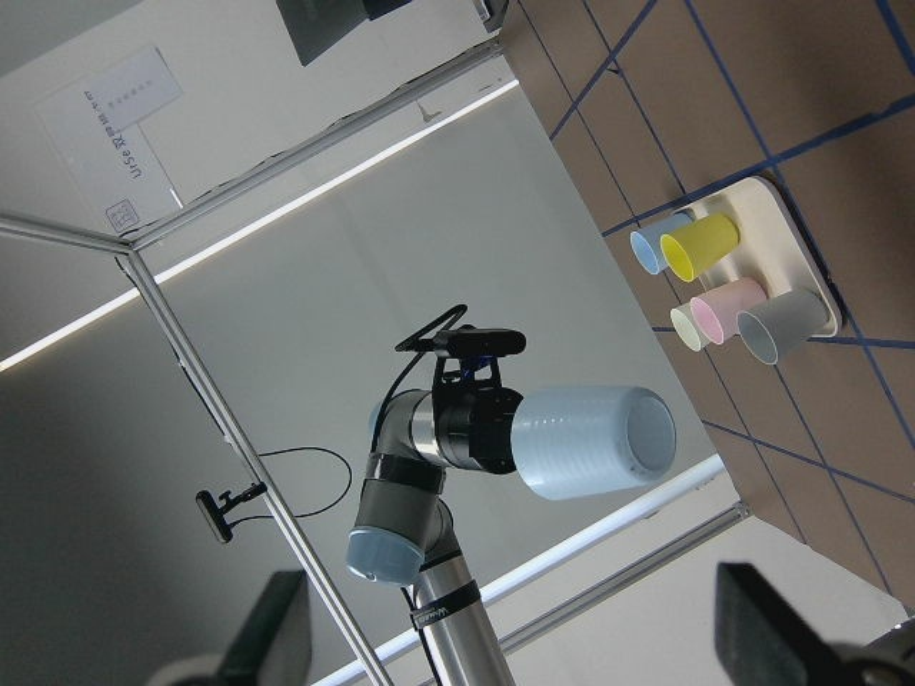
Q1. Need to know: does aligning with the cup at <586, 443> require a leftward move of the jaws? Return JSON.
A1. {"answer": false}

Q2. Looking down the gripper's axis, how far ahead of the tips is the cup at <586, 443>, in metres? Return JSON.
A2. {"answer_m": 0.32}

